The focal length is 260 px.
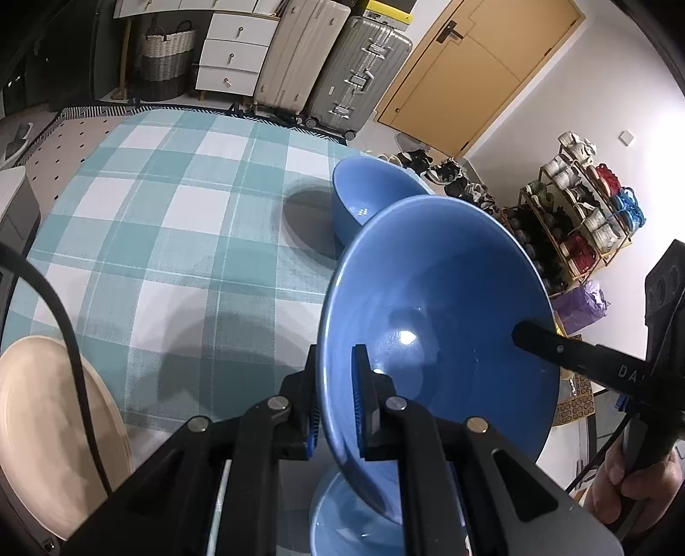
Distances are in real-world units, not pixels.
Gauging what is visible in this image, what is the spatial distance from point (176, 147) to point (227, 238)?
0.21 m

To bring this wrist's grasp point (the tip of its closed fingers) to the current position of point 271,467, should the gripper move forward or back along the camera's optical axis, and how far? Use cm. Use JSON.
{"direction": "back", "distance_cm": 7.7}

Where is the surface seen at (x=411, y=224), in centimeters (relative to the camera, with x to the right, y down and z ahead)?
(3.6, -3.0, 12.9)

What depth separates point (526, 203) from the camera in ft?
4.52

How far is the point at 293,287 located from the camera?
0.30 meters

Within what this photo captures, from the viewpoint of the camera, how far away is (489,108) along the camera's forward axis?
5.152 ft

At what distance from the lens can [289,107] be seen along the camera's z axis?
1.19 meters

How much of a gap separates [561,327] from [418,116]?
5.882 ft

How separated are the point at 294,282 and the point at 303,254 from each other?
1.70 inches

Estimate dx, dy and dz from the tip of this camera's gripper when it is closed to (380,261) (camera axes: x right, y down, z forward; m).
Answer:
(0.021, -0.046, 0.004)

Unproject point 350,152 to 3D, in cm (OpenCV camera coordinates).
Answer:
(2.1, -26.6, 48.6)

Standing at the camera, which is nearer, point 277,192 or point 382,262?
point 382,262

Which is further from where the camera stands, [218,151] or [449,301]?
[218,151]

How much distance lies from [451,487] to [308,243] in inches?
12.34

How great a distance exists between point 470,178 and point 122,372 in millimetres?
2409

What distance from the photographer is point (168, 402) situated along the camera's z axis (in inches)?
7.17

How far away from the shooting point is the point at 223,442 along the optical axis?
0.06 m

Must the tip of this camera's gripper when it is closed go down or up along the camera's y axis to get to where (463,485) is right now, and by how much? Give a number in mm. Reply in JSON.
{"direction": "down", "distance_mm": 22}

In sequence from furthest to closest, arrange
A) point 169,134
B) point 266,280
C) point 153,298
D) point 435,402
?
point 169,134
point 266,280
point 153,298
point 435,402

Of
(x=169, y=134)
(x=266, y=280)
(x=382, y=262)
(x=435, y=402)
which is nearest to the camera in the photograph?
(x=382, y=262)

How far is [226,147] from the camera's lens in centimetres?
35.6

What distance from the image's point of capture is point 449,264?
0.523 ft

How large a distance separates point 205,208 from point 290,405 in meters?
0.30

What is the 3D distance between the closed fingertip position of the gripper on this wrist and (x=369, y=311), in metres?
0.03

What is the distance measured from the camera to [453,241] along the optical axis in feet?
0.48

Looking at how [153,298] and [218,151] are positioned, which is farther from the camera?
[218,151]

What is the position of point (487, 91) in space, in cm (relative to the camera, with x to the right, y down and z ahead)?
(117.8, -154.1, 142.2)
